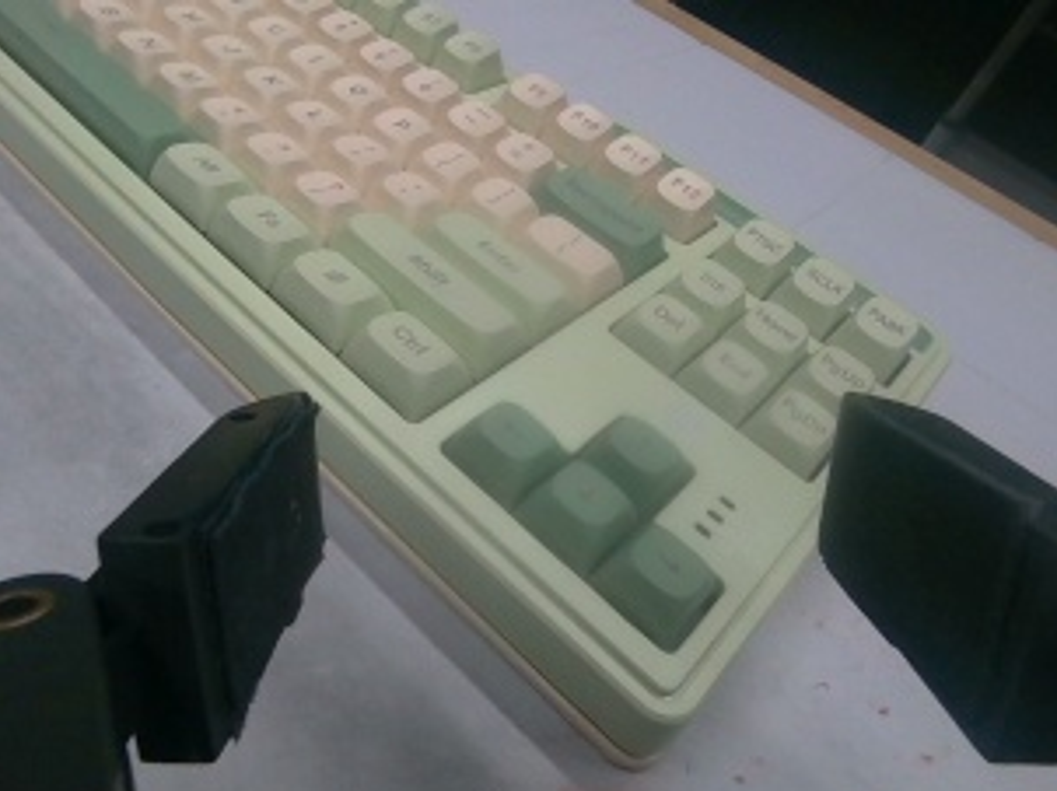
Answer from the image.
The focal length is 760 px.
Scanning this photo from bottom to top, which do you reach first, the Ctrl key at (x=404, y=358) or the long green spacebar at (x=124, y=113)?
the Ctrl key

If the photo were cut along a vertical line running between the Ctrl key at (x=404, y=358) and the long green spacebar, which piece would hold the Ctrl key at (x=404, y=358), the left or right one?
right

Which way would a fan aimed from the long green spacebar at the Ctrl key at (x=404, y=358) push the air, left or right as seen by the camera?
right

